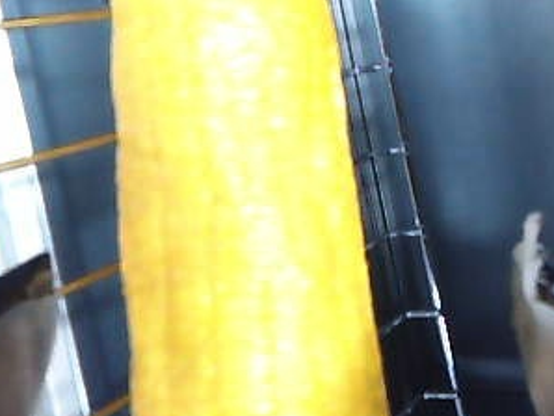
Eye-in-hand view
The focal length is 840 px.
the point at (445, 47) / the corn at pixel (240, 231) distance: 188 mm
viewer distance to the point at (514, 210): 290 mm
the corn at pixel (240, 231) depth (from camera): 120 mm
